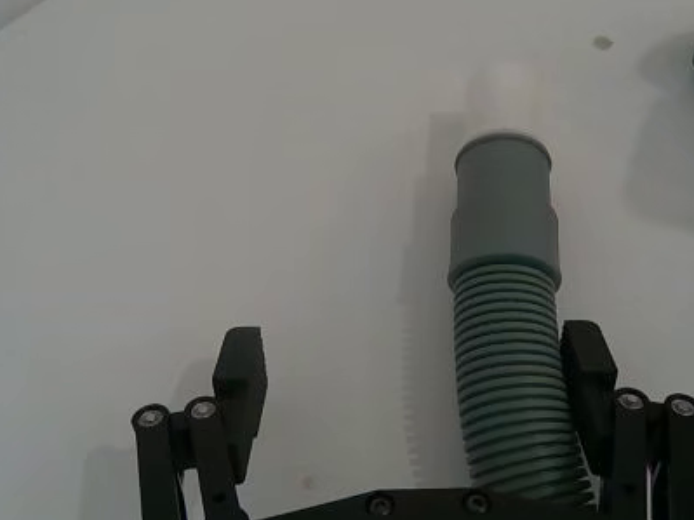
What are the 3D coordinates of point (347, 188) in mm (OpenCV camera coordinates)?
(0, -19, 186)

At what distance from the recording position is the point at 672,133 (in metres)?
0.177

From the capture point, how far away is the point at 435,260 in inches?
6.73

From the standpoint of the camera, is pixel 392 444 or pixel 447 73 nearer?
pixel 392 444

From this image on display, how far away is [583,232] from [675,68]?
0.065m

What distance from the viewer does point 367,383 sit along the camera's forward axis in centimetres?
15.5

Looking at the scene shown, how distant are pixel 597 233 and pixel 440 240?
0.126 ft

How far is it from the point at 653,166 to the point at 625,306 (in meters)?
0.043

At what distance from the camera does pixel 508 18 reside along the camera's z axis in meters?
0.206

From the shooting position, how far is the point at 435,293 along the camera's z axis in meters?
0.166

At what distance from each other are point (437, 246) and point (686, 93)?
0.084m

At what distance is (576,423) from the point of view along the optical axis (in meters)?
0.139

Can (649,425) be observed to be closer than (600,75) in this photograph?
Yes

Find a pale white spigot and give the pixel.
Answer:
(508, 89)

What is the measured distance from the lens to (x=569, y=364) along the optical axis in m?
0.141

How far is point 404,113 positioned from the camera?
0.197 m

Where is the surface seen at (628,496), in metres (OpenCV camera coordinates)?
(0.048, 0.041, 0.114)
